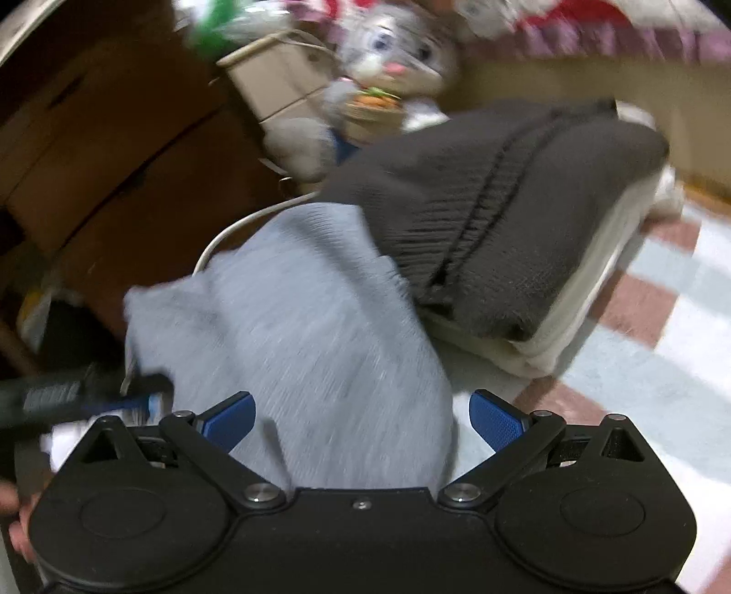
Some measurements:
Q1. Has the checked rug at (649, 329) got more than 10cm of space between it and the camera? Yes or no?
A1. yes

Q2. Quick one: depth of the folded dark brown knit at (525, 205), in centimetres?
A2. That's 18.2cm.

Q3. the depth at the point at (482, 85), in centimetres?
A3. I'd estimate 47.5cm.

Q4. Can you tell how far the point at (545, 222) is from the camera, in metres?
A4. 0.175m, roughly.

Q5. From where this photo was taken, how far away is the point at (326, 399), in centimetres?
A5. Depth: 18.3cm.

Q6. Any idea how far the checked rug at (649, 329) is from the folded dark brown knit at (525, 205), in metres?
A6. 0.144m

